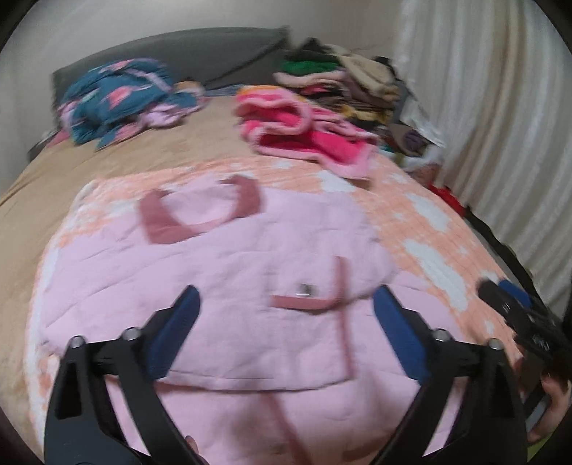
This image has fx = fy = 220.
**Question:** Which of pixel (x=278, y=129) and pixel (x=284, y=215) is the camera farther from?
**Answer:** pixel (x=278, y=129)

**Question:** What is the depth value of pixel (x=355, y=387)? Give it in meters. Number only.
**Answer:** 0.186

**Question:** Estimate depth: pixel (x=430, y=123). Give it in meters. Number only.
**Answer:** 1.372

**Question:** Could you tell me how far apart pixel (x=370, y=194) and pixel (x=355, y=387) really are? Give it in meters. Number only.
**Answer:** 0.440

